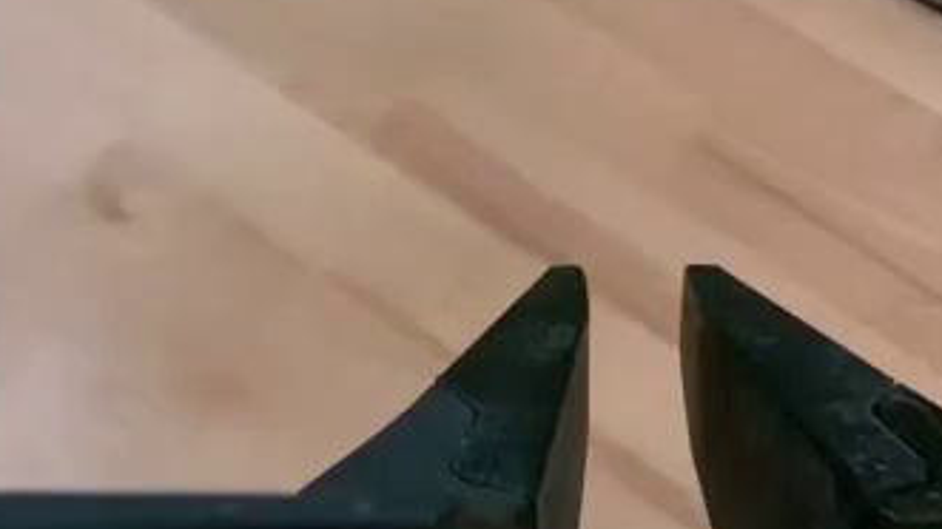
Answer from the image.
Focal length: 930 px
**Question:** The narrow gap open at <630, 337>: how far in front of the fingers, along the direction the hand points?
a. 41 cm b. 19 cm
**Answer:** b.

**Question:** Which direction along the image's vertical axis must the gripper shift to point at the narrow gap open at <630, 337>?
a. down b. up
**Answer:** a.

